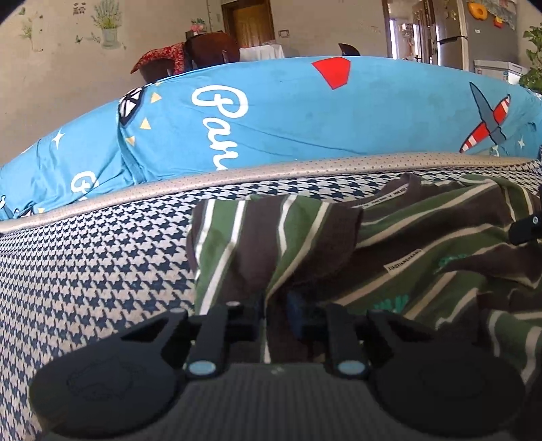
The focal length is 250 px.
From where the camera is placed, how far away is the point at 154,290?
0.202 m

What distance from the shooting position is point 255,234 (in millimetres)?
193

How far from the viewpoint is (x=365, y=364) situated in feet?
0.198

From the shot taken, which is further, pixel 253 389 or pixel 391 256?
pixel 391 256

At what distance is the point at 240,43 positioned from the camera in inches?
130.18

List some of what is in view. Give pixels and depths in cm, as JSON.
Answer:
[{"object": "striped shirt", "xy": [390, 258], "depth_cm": 18.6}]

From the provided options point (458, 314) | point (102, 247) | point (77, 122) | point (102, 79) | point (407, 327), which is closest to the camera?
point (407, 327)

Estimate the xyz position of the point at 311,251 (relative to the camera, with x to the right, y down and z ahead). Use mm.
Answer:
(23, 12, 171)

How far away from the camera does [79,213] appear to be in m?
0.354

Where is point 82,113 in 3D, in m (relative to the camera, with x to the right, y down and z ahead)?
(-1.153, -0.717, 1.036)

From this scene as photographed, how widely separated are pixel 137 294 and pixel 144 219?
4.90 inches

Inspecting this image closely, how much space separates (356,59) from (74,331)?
49.7 cm

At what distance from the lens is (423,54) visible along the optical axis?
282.1 cm

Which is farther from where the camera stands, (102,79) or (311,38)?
(311,38)

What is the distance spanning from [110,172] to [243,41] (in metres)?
4.265

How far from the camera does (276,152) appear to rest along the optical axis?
349 millimetres

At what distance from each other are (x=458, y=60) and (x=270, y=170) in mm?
2080

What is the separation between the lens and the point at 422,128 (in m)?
0.324
